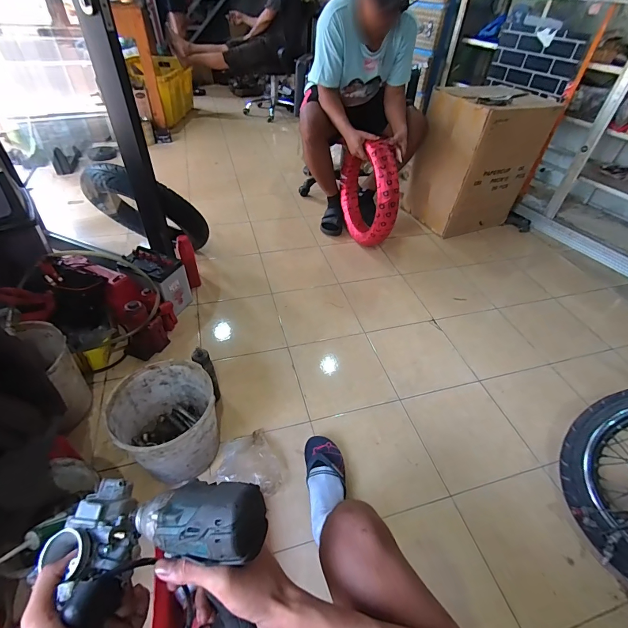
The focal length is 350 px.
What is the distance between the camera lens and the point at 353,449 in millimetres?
980

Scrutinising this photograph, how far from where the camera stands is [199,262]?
4.926 feet

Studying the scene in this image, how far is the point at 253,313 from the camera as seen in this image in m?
1.328

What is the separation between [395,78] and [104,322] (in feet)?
5.020

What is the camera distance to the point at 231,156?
2356 mm

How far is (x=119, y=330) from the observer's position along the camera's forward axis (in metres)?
1.200

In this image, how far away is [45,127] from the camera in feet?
7.102

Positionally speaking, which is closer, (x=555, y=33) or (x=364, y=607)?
(x=364, y=607)

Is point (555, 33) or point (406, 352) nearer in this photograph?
point (406, 352)

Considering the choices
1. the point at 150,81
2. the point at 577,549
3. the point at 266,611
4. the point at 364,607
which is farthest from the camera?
the point at 150,81

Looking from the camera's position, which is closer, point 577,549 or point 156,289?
point 577,549

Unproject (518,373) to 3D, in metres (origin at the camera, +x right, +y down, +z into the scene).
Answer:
(0.699, 0.204, 1.183)

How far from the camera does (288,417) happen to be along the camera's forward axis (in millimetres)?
1032

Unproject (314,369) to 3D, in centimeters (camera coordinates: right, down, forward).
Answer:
(0.1, 18.7, 116.6)

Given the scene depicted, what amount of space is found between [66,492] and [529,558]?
1.075 meters

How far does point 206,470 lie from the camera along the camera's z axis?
35.70 inches

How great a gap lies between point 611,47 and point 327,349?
173.2cm

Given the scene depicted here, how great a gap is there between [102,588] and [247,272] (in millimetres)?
1258

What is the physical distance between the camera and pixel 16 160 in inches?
84.52

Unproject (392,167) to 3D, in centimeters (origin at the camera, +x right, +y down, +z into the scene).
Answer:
(30.7, -57.1, 135.0)

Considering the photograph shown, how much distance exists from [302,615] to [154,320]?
0.989 m

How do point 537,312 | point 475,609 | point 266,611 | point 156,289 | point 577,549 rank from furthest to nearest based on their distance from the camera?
point 537,312 > point 156,289 > point 577,549 > point 475,609 > point 266,611

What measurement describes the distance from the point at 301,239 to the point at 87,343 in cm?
100.3
